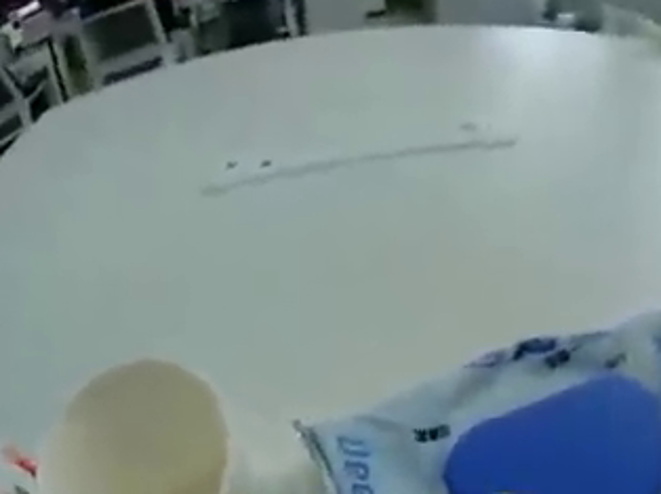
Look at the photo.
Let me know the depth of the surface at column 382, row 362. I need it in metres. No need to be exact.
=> 0.22
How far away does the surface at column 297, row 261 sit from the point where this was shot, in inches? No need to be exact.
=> 11
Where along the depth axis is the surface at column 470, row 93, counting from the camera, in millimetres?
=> 507
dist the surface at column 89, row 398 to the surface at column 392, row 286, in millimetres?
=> 180
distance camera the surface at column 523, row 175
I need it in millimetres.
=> 346
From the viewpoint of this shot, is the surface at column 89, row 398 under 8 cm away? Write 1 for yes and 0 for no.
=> 0
